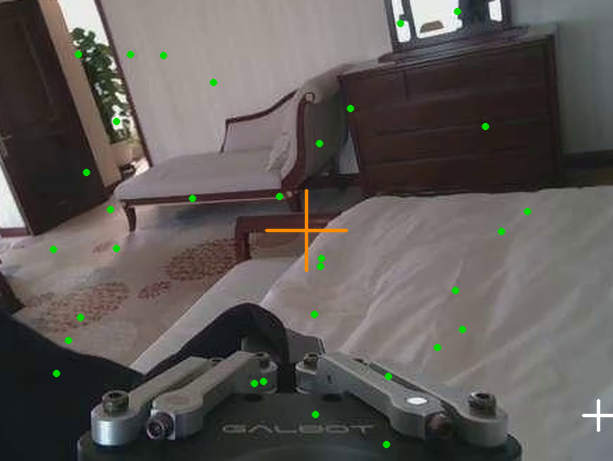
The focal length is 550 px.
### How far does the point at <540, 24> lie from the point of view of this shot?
10.4 feet

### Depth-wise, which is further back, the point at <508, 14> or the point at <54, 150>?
The point at <54, 150>

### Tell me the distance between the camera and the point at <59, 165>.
16.0 feet

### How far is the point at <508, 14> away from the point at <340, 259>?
7.6 feet

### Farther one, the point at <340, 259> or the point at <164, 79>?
The point at <164, 79>

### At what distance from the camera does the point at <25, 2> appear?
14.8 feet

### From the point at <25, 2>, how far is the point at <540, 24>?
13.4 feet

